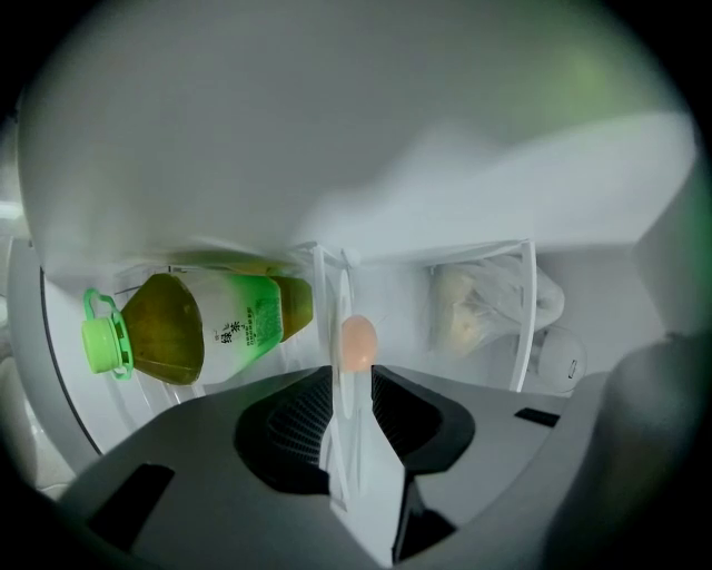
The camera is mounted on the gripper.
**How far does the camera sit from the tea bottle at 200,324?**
about 81 mm

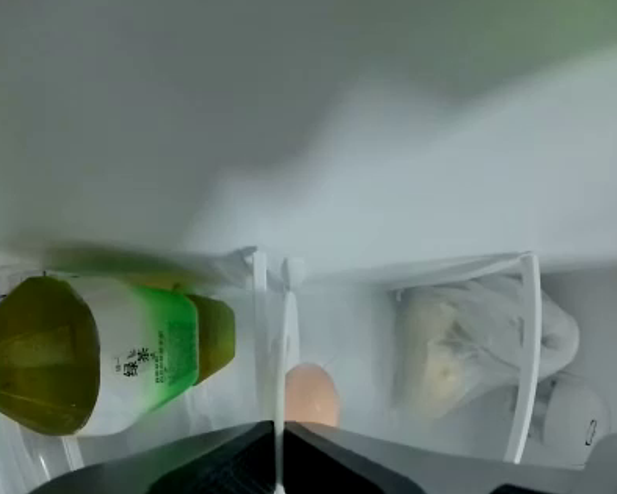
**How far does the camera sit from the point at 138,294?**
about 109 mm

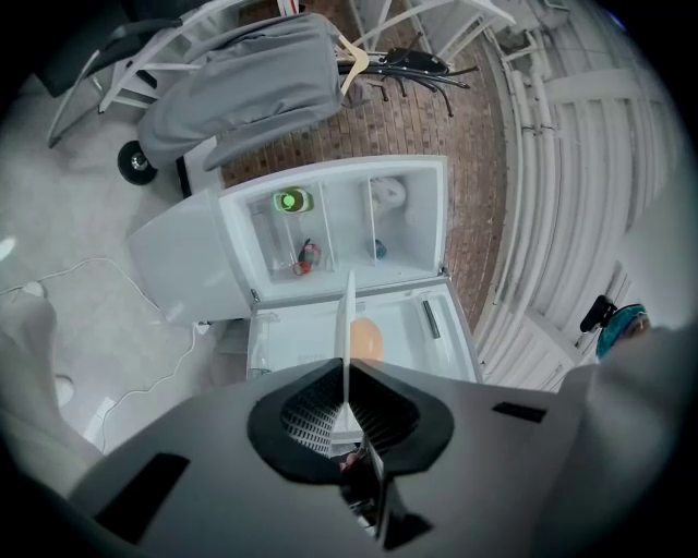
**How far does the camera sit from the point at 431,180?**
about 541 mm

